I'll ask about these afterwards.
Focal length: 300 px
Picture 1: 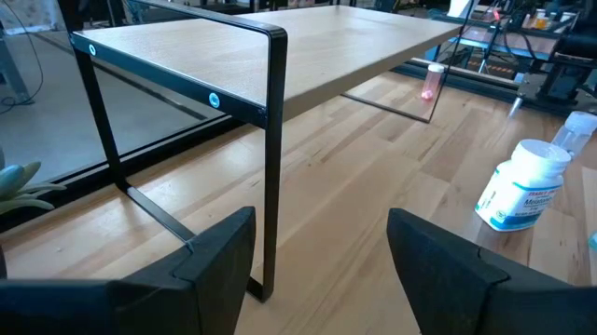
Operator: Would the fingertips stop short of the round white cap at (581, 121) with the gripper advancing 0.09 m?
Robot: Yes
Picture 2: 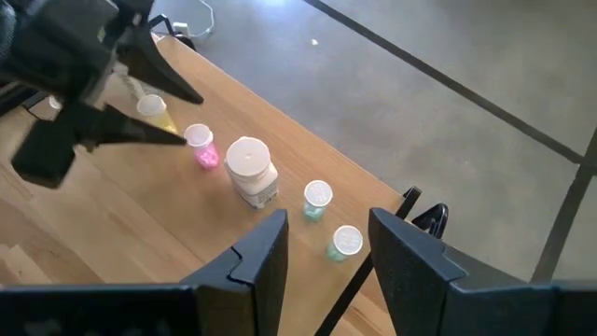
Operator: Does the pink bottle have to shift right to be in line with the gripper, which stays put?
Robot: Yes
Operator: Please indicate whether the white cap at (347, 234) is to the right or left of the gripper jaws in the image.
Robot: Right
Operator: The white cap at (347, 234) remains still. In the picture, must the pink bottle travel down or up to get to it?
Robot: Down
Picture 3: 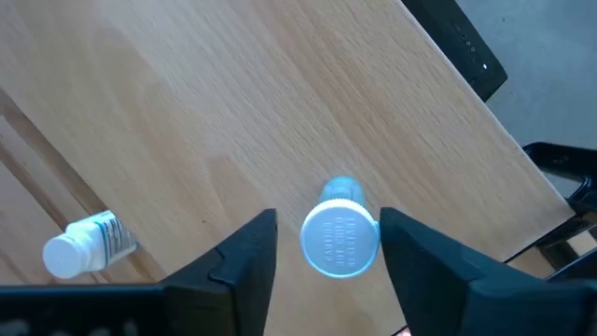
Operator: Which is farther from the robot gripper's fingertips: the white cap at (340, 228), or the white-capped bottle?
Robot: The white-capped bottle
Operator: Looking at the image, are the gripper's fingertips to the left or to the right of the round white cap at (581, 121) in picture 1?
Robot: Left
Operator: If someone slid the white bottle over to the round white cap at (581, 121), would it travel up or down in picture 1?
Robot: Up
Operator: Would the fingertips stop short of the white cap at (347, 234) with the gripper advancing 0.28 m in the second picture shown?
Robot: No
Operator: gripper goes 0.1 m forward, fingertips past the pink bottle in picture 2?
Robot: No
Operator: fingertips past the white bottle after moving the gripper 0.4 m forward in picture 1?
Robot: Yes
